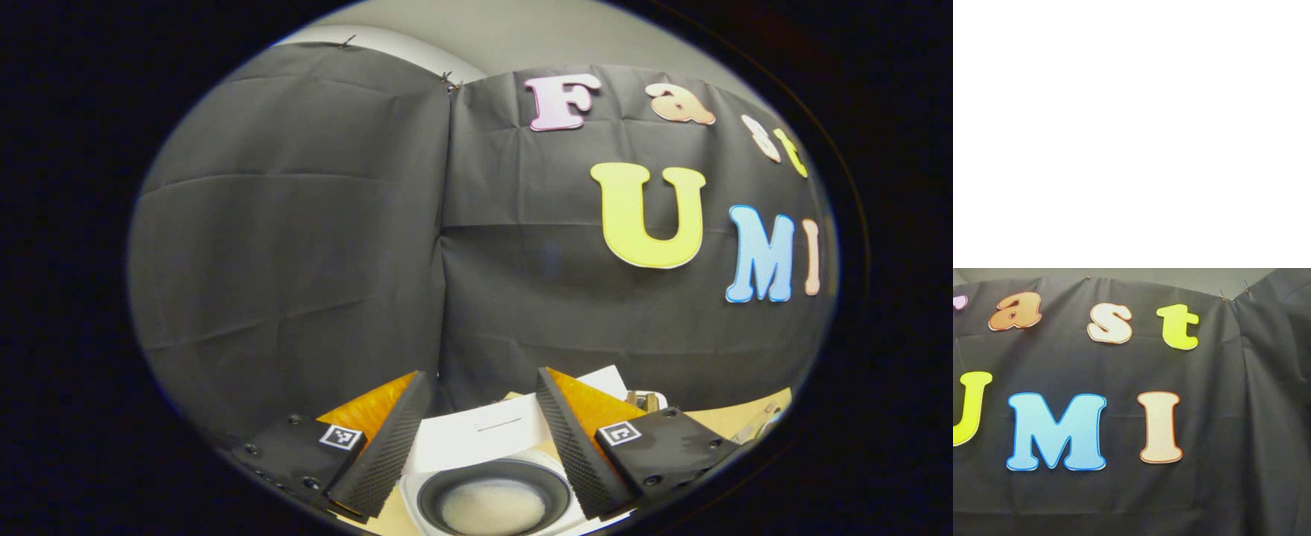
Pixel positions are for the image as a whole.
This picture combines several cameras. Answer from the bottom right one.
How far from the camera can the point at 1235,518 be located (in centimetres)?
75.6

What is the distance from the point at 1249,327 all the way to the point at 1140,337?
52.6 centimetres

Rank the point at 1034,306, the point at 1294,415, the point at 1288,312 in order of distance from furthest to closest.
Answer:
1. the point at 1034,306
2. the point at 1288,312
3. the point at 1294,415

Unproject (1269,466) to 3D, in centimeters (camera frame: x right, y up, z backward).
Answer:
(45.8, -22.1, -73.1)

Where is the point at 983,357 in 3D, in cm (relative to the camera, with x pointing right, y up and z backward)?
(-56.8, 22.4, -85.7)

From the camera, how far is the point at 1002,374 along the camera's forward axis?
2.814 feet

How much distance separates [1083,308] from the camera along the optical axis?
1.02 meters

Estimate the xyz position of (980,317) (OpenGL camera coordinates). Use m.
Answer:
(-0.641, 0.453, -0.902)

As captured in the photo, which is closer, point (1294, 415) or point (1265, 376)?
point (1294, 415)

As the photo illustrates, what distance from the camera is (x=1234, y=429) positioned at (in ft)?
3.01

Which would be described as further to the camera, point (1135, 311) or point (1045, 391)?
point (1135, 311)

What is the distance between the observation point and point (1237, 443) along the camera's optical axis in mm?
892

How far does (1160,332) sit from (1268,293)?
593 mm

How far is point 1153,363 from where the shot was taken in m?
1.01

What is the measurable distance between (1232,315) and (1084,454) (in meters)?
1.05

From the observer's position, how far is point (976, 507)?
0.69m

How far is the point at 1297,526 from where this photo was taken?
560 millimetres

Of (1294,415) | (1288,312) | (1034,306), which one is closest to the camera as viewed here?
(1294,415)

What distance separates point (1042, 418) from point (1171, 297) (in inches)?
34.99

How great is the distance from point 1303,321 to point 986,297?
1.31 meters

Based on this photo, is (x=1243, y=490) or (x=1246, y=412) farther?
(x=1246, y=412)

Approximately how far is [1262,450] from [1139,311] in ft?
2.71

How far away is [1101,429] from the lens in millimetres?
884
